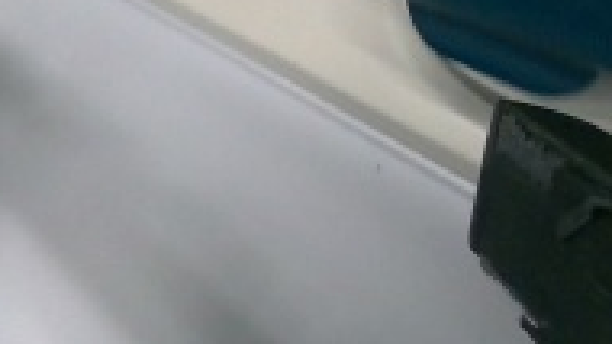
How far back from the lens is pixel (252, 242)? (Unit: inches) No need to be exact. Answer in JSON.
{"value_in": 7}
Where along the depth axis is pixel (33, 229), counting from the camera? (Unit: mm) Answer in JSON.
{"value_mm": 200}
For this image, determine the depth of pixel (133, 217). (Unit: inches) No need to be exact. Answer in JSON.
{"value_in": 8}
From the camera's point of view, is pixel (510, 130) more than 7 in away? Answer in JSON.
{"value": false}
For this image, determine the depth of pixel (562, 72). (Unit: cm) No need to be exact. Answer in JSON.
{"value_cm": 17}
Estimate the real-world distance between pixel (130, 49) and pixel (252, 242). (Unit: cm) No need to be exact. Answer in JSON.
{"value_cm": 9}
